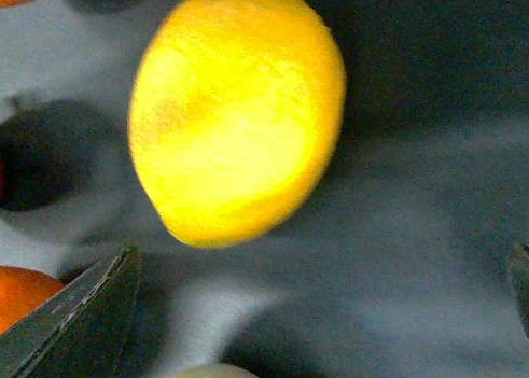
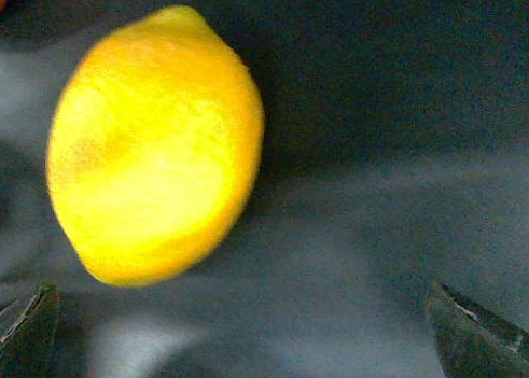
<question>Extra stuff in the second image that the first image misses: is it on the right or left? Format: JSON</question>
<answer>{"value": "right"}</answer>
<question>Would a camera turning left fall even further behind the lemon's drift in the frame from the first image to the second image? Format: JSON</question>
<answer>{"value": "no"}</answer>
